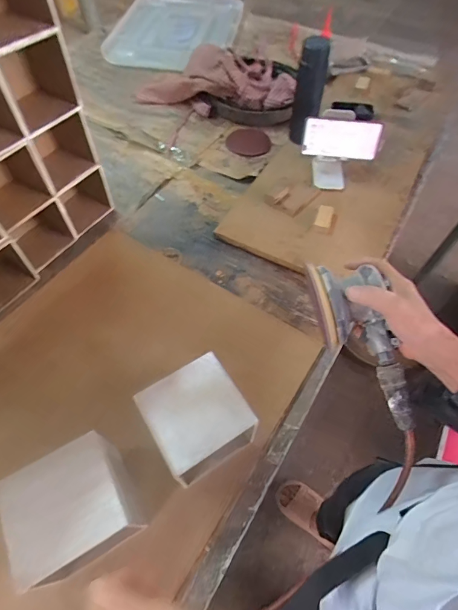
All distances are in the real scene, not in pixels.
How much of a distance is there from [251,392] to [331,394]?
87.7 cm

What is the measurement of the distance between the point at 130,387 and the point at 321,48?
75.1cm

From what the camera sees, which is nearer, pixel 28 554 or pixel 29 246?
pixel 28 554

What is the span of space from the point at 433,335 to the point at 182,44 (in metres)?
1.242

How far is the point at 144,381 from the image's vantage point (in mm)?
572

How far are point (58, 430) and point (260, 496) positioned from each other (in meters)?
0.316

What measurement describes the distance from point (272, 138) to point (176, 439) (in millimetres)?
814

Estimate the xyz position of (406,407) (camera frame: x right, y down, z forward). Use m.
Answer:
(0.202, 0.117, 0.404)

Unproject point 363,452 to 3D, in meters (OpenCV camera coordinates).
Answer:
(0.486, 0.532, 1.279)

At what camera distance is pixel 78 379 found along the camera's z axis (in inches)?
22.46

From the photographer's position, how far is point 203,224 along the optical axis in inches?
29.86

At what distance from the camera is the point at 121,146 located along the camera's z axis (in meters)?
0.899

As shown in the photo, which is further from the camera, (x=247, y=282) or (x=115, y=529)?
(x=247, y=282)

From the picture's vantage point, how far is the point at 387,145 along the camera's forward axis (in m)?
0.822

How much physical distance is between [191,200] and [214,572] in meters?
0.681

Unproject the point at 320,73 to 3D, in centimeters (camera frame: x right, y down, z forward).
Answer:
(18.3, -46.2, 70.6)

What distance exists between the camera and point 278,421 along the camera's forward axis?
0.522 m

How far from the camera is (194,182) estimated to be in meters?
0.828

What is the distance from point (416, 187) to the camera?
2.806 ft

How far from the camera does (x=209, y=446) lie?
0.397 meters

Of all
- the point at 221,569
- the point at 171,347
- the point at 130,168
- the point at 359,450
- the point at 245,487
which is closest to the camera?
the point at 221,569

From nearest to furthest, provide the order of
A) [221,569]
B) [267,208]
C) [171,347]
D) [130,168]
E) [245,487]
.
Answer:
1. [221,569]
2. [245,487]
3. [171,347]
4. [267,208]
5. [130,168]

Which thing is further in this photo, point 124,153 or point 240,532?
point 124,153
